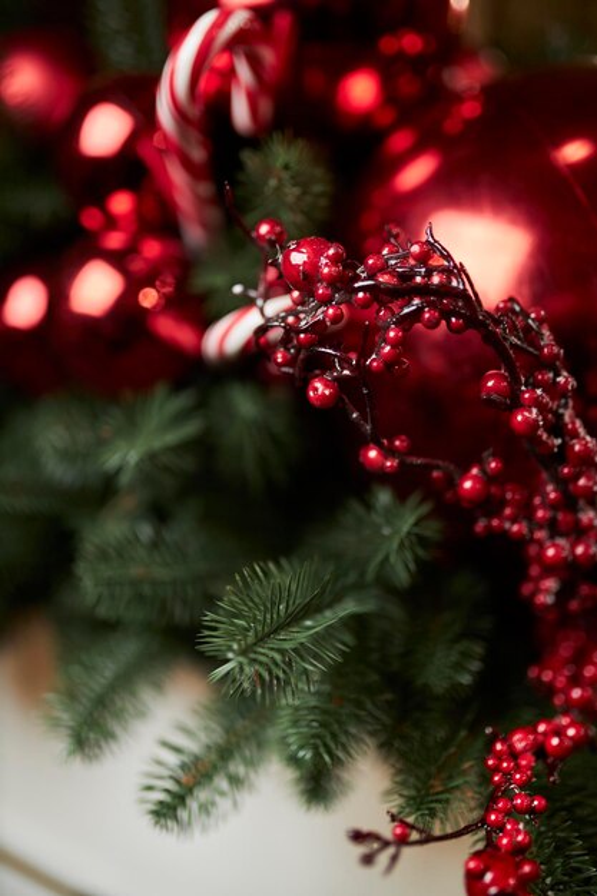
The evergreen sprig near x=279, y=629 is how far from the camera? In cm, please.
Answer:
53.4 centimetres or so.
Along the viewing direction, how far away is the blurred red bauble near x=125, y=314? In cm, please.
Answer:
Close to 63.8 centimetres.
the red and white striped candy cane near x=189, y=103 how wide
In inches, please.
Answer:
Approximately 2.1 inches.
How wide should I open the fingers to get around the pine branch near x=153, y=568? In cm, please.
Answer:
roughly 5.1 centimetres
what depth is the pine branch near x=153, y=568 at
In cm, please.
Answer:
63.7 centimetres from the camera.
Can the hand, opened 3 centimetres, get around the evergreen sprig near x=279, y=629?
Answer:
no
